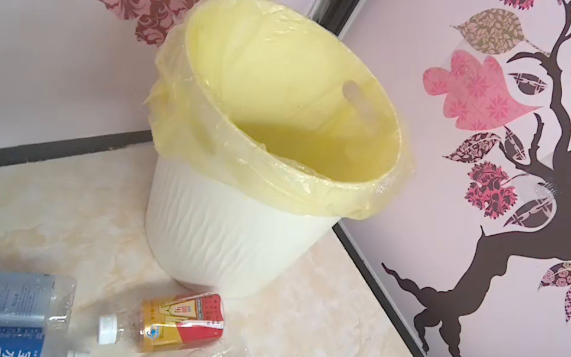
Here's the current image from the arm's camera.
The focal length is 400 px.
depth reading for the spot at (474, 317)	634 millimetres
the spot at (478, 201) distance from viewpoint	593 millimetres
depth reading for the spot at (20, 174)	591 millimetres
the spot at (297, 33) distance from viewpoint	549 millimetres
straight-line distance the spot at (20, 174) to the spot at (221, 18)	327 millimetres
the spot at (474, 317) to the spot at (297, 33) straight line	520 millimetres
